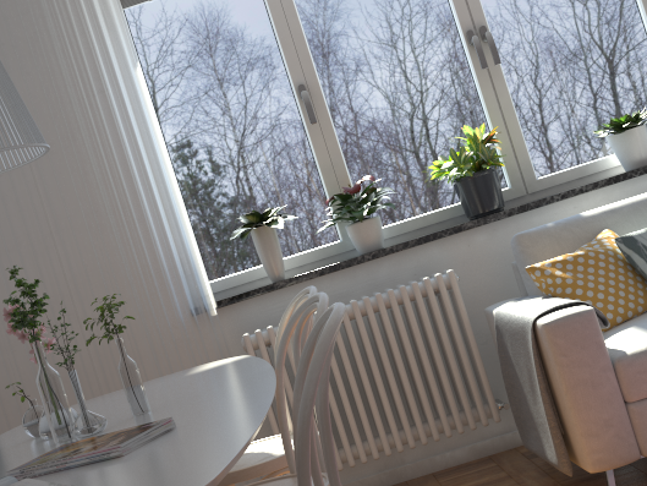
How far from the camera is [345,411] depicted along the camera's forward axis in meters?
4.26

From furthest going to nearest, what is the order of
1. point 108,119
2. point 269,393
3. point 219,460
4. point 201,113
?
point 201,113
point 108,119
point 269,393
point 219,460

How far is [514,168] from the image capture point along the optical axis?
474 cm

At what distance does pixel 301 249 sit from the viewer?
474 centimetres

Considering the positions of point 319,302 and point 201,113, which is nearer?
point 319,302

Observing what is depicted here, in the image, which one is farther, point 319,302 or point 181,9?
point 181,9

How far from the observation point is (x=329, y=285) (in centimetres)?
448

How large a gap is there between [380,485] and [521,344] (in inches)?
43.5

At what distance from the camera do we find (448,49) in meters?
4.78

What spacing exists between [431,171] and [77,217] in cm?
153

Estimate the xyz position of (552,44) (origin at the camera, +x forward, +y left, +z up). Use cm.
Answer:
(480, -98, 85)

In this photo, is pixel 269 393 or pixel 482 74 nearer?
pixel 269 393

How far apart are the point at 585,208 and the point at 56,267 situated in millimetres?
2169

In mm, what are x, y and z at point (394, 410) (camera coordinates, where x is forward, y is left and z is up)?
(4489, -289, -690)

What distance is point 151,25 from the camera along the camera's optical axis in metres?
4.72

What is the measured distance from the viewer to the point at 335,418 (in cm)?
426

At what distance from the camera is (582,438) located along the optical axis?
339cm

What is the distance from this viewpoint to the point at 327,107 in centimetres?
472

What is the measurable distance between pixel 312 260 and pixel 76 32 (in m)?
1.38

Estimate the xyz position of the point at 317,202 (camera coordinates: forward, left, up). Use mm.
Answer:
(4747, 29, 176)

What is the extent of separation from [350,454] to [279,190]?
3.94ft

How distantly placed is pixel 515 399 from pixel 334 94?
158 centimetres

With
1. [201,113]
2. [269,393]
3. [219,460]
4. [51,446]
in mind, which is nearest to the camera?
[219,460]
